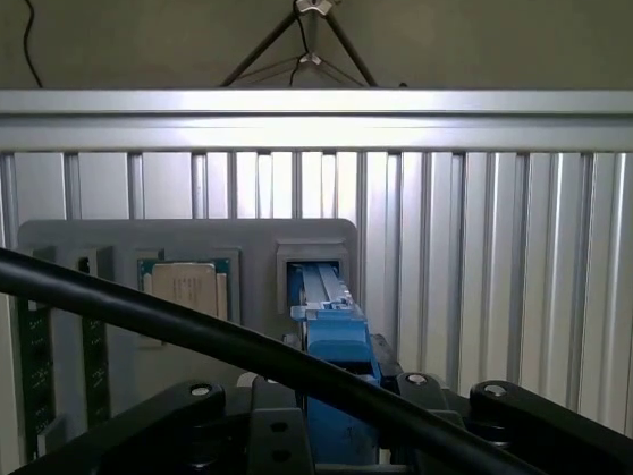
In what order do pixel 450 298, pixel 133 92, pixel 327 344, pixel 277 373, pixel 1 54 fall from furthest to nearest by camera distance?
pixel 1 54, pixel 450 298, pixel 133 92, pixel 327 344, pixel 277 373

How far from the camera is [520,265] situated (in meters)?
0.288

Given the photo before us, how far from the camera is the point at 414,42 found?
1135 millimetres

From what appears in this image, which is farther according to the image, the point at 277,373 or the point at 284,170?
the point at 284,170

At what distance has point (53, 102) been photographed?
0.262 metres

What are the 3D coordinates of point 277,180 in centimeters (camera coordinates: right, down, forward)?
(-2.4, -3.5, 27.5)

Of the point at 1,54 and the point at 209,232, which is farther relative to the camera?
the point at 1,54

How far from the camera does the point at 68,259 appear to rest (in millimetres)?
256

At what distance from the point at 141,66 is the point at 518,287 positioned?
1.064 meters

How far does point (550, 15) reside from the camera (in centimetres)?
115.6

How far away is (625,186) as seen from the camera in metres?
0.287

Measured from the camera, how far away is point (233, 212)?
27.5cm

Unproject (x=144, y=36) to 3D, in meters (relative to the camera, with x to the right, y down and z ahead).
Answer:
(-0.423, -0.494, 1.070)

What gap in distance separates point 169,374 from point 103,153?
5.63 inches

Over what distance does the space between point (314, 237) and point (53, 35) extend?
44.49 inches

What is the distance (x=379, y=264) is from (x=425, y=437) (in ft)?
0.664

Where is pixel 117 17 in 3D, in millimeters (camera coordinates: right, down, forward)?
(-489, -541, 1064)

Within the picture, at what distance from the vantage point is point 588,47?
3.817 ft

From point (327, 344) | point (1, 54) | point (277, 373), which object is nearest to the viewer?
point (277, 373)

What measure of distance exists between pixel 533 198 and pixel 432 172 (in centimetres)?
6.7

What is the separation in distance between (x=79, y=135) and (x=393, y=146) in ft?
0.631

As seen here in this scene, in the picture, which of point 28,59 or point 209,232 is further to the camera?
point 28,59

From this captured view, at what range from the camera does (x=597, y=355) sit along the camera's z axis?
295 mm
